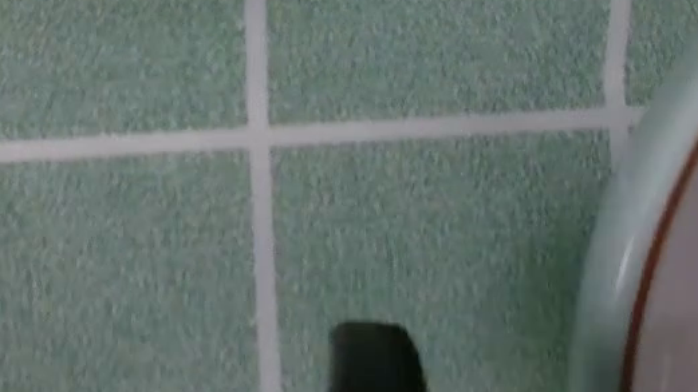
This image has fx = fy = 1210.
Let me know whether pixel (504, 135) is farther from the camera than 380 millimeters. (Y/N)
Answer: N
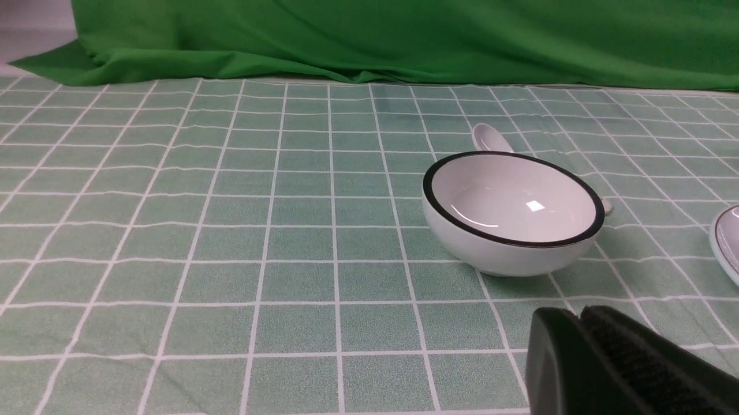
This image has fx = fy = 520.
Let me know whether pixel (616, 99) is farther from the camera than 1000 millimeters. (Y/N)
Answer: N
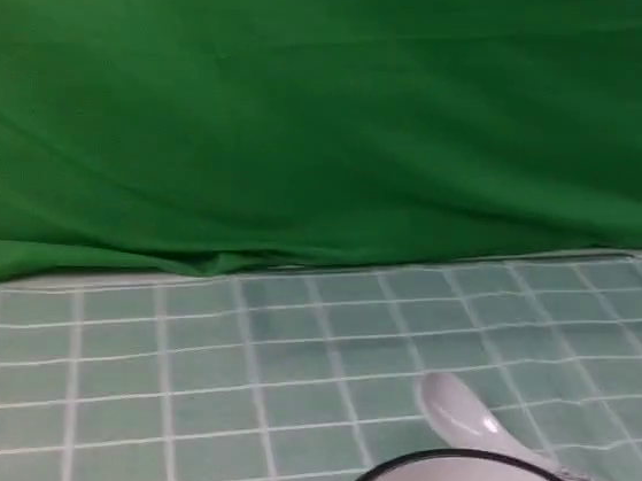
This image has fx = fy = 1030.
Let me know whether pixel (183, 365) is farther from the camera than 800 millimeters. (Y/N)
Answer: N
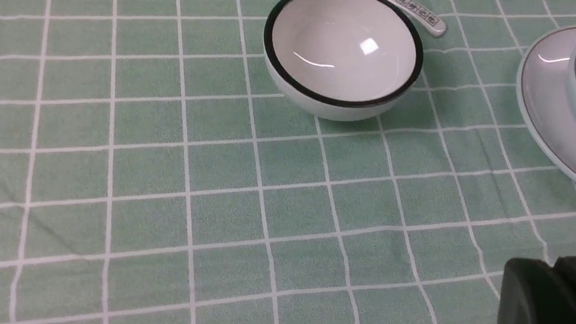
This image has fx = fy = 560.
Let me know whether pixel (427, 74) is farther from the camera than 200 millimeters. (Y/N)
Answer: Y
